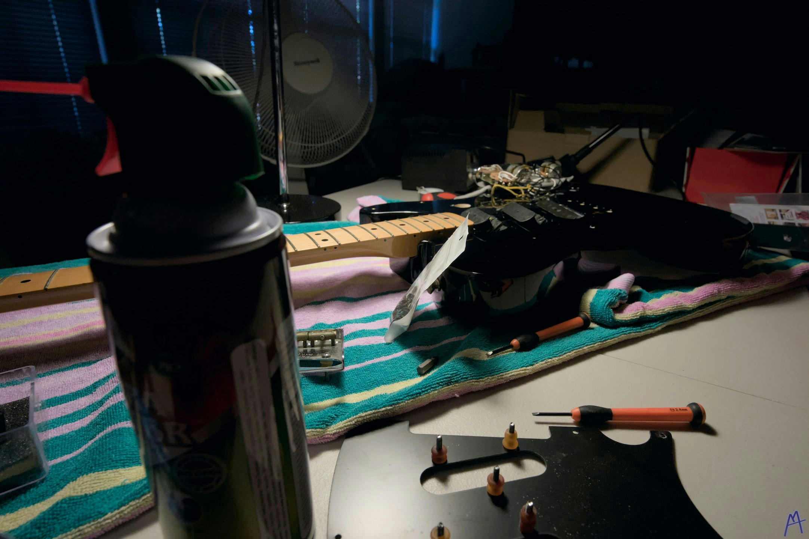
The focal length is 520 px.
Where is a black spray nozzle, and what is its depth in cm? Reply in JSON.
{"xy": [177, 122], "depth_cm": 19.6}
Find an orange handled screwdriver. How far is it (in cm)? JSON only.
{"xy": [633, 413], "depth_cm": 36.7}
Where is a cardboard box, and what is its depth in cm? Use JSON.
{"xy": [599, 162], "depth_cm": 92.6}
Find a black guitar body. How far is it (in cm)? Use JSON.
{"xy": [557, 235], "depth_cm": 54.7}
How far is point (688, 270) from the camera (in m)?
0.581
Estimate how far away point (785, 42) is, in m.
0.736
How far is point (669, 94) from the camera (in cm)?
87.9
